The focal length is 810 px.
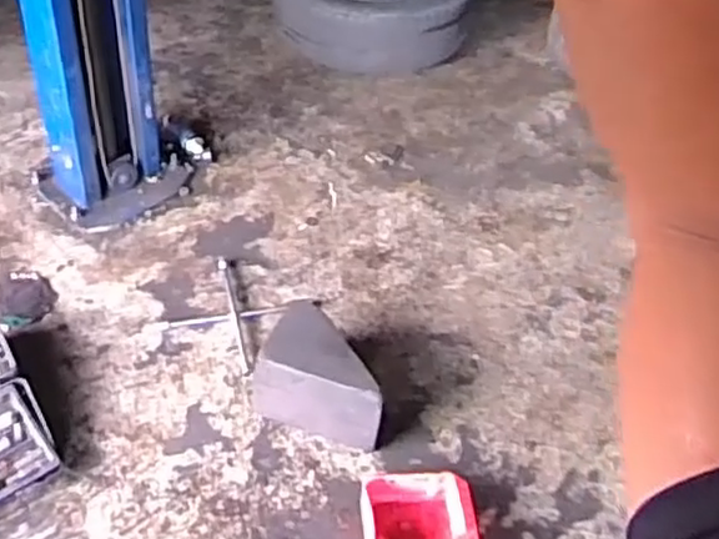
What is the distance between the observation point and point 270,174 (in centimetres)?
246.9

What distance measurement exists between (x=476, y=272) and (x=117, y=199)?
3.381 ft

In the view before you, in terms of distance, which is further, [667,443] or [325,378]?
[325,378]

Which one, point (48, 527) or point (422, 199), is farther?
point (422, 199)

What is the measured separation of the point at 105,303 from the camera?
203.8 cm

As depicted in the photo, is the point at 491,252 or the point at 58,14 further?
the point at 491,252

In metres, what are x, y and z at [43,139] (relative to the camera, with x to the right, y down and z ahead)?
(-1.015, -0.415, 2.485)

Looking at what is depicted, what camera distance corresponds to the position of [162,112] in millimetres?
2614

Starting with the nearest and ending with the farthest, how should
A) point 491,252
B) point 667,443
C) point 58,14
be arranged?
point 667,443
point 58,14
point 491,252

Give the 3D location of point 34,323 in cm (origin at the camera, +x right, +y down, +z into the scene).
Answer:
(-80.6, 13.6, 194.6)

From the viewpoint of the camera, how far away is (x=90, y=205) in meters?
2.253

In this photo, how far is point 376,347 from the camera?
76.82 inches

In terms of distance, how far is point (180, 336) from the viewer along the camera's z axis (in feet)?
6.510

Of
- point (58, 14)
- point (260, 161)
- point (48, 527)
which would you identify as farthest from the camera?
point (260, 161)

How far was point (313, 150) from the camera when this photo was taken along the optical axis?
256.2cm

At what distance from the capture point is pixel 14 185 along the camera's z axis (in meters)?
2.327

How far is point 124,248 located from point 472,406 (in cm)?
100.2

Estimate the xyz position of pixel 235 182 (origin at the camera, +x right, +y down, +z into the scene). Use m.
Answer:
(-0.380, -0.263, 2.428)

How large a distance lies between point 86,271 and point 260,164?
0.663 m

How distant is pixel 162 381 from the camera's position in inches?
73.90

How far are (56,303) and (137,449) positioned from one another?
0.497 meters

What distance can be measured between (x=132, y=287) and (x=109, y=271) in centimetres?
8.9

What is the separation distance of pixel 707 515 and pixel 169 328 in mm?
1831
